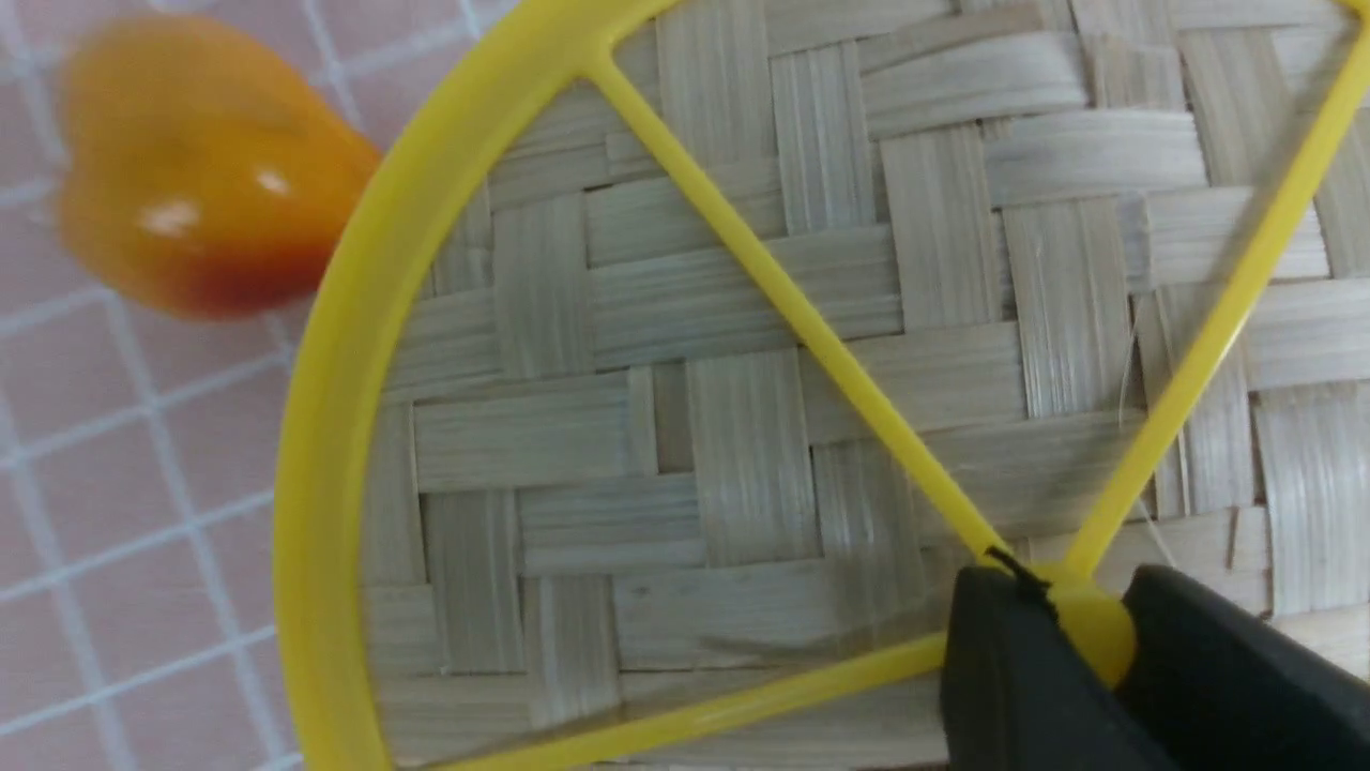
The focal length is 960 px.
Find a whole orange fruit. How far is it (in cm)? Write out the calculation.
Pixel: (182, 171)
Edges: (130, 298), (256, 42)
Size in pixels = sqrt((256 - 130)**2 + (298 - 42)**2) = 285 px
Real size ~ 8.0 cm
Distance = focal length * real size / size in pixels = 960 * 8.0 / 285 = 26.9 cm
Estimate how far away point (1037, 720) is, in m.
0.086
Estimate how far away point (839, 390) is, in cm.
13.2
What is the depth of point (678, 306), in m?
0.137
